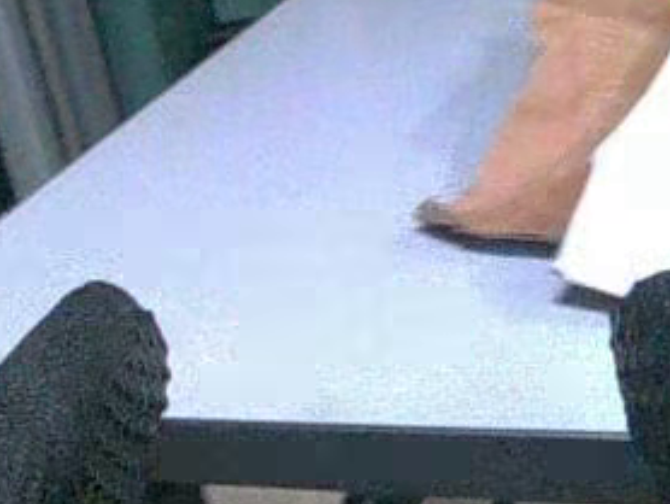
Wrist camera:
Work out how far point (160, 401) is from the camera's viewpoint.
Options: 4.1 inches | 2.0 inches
4.1 inches
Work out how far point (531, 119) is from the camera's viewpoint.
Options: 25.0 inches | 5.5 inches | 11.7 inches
11.7 inches
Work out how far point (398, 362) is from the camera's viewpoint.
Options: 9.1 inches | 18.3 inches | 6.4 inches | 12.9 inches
9.1 inches
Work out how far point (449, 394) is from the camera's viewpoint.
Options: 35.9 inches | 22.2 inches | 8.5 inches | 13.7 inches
8.5 inches
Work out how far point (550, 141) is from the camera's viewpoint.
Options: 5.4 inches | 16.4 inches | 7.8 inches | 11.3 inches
11.3 inches
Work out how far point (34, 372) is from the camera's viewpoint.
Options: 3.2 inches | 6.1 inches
3.2 inches
